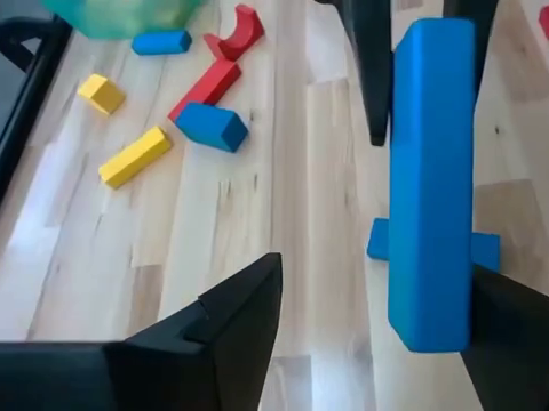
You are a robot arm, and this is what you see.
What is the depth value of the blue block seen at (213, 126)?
About 34.8 cm from the camera.
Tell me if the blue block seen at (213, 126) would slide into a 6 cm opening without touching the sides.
Yes.
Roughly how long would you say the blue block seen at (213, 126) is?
Around 6.6 cm, longest side.
